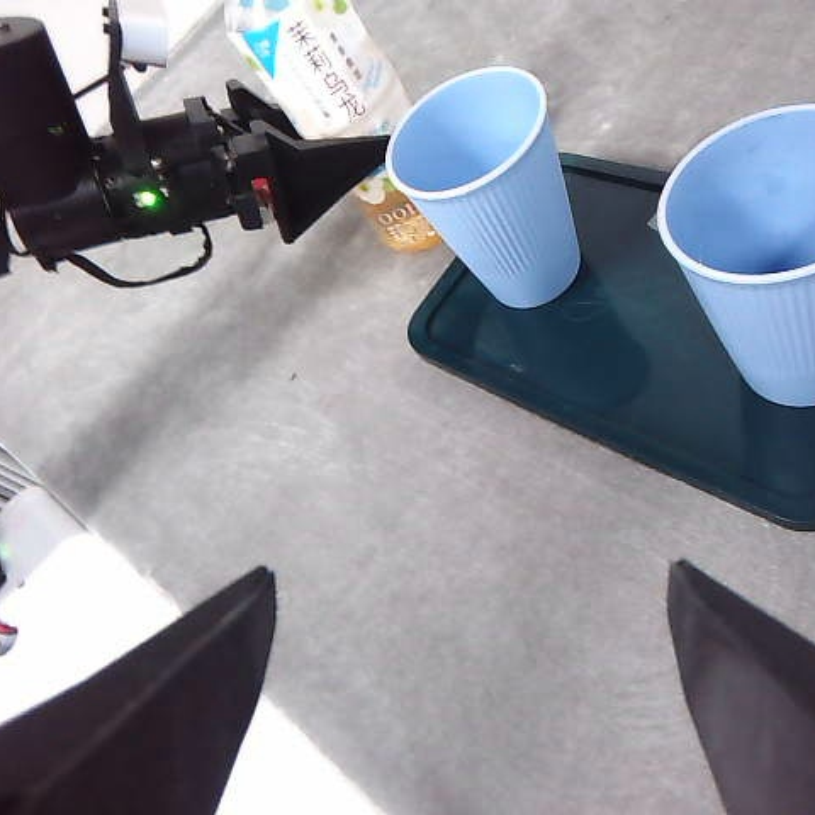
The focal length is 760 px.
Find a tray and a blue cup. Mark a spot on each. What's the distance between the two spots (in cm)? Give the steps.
Tray: at (618, 360), depth ~ 39.8 cm
Blue cup: at (472, 153), depth ~ 41.1 cm
Gap across the image ~ 13.5 cm
Depth gap = 41.1 - 39.8 = 1.3 cm
Distance = sqrt(gap across the image**2 + depth gap**2) = sqrt(13.5**2 + 1.3**2) = 13.6 cm
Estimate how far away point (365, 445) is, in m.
0.447
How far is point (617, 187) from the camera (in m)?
0.462
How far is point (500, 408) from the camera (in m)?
0.420
